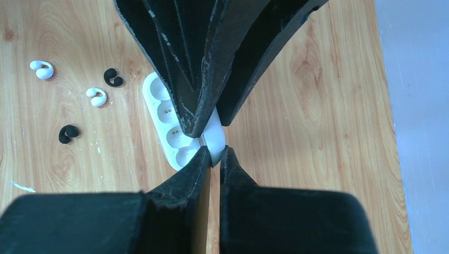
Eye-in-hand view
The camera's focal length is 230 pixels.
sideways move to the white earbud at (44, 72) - Left 23.7 cm.
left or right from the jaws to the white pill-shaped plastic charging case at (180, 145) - Left.
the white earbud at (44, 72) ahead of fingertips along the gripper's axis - 16.8 cm.
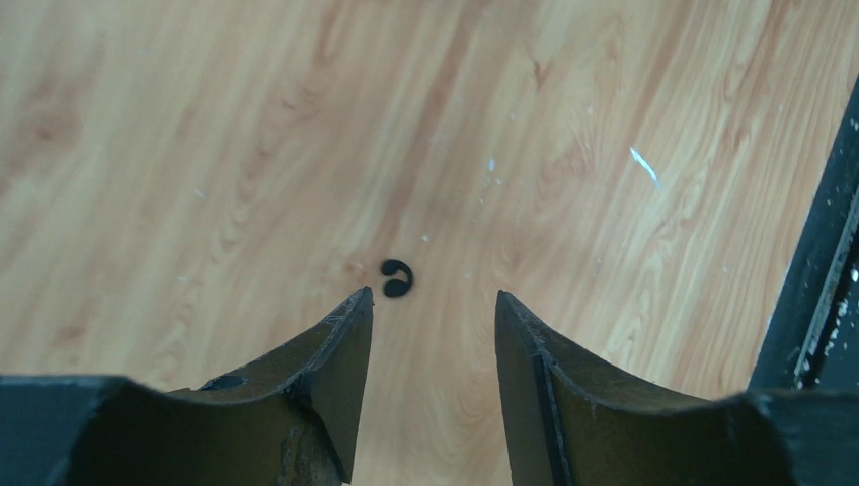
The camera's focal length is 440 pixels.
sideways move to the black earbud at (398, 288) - Left 2.6 cm.
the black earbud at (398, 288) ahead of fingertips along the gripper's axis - 9.0 cm.
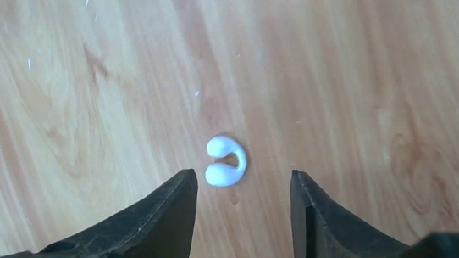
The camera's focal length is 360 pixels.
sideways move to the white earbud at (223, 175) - Left 1.1 cm.
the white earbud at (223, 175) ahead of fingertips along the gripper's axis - 3.5 cm.
